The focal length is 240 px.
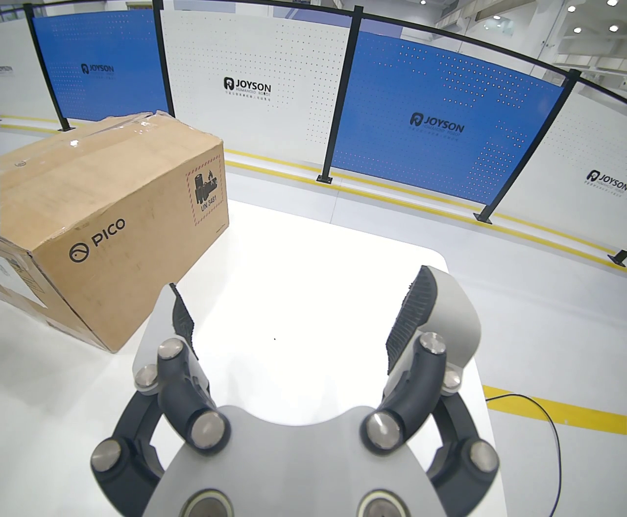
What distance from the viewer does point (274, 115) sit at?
1975 millimetres

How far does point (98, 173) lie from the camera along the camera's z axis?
24.0 centimetres

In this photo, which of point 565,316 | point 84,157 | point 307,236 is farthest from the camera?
point 565,316

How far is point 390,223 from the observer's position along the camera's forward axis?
1.812 meters

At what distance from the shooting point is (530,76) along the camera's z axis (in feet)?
4.643

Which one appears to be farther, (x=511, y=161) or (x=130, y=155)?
(x=511, y=161)

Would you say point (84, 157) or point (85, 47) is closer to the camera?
point (84, 157)

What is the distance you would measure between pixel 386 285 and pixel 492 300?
1332mm

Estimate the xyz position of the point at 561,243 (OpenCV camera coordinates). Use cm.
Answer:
(230.1, -15.7, 197.4)

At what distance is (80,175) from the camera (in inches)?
9.14

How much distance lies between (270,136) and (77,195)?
2.165 metres

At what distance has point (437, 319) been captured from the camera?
82 millimetres

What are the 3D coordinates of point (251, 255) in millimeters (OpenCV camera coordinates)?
(-97, -6, 420)

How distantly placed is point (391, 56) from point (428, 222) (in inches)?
48.94

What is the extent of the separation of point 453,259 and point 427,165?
2.964ft

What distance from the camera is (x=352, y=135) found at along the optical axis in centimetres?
196.0

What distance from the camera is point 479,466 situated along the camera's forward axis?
61 millimetres

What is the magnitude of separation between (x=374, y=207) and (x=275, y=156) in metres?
1.050

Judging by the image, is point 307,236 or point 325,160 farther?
point 325,160

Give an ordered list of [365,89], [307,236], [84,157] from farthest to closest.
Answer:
1. [365,89]
2. [307,236]
3. [84,157]

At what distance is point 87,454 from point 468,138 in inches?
95.64

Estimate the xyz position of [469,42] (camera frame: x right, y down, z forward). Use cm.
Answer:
(107.5, -144.0, 139.9)

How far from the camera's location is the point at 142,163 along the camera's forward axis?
0.897 ft
